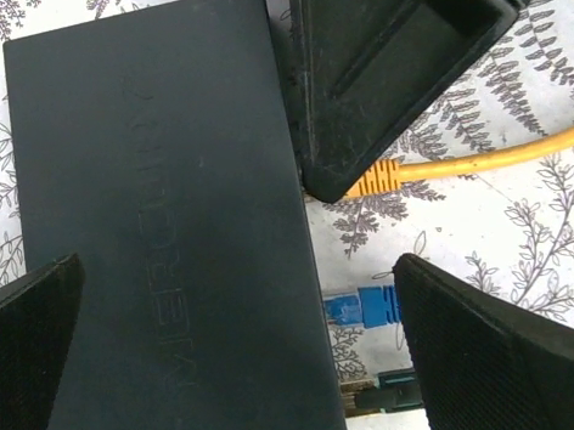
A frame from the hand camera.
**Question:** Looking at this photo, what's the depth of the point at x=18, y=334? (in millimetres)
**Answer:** 105 millimeters

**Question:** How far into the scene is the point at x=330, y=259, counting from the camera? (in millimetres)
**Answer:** 195 millimeters

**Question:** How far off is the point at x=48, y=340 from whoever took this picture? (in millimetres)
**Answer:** 121 millimeters

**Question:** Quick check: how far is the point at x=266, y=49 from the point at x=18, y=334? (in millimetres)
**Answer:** 120 millimeters

